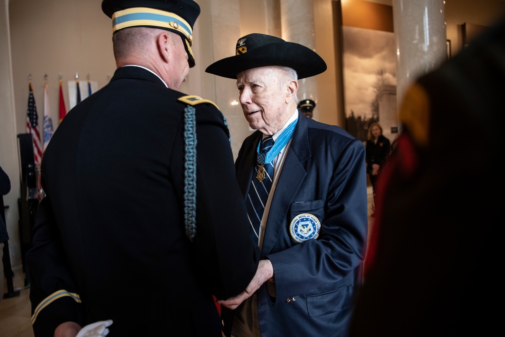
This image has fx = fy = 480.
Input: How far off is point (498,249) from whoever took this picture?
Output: Roughly 0.69 m.
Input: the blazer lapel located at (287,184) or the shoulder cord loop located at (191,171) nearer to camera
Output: the shoulder cord loop
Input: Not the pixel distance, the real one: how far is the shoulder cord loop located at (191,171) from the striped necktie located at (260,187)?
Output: The distance is about 0.57 m.
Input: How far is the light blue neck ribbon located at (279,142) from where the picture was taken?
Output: It's roughly 1.70 m from the lens.
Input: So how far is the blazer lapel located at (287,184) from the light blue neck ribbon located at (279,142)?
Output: Estimated: 0.20 m.
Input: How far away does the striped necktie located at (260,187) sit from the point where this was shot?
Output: About 1.66 m.
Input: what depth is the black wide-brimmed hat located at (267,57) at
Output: The black wide-brimmed hat located at (267,57) sits about 1.66 m away.
